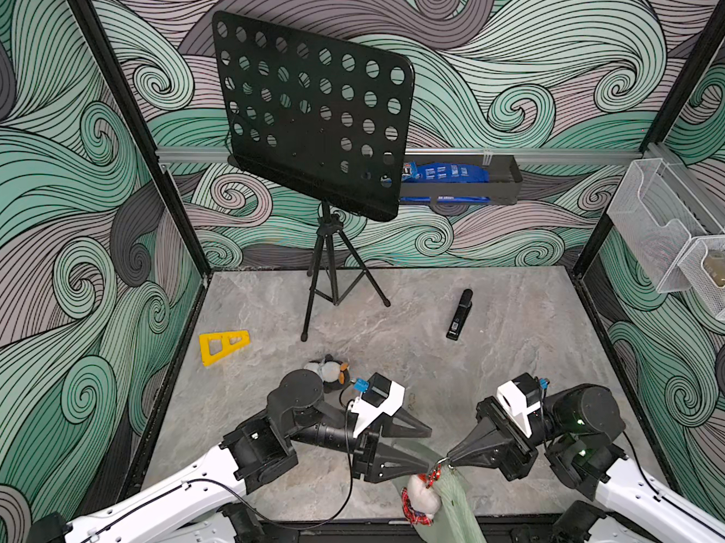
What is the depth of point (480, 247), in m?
1.218
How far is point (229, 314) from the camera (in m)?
1.116
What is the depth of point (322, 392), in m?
0.500
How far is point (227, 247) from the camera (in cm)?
121.7
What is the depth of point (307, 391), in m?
0.500
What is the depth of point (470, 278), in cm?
121.5
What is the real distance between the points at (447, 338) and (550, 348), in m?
0.271
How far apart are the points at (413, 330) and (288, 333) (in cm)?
34.2
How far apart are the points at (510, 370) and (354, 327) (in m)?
0.425
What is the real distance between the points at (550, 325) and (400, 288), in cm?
43.4
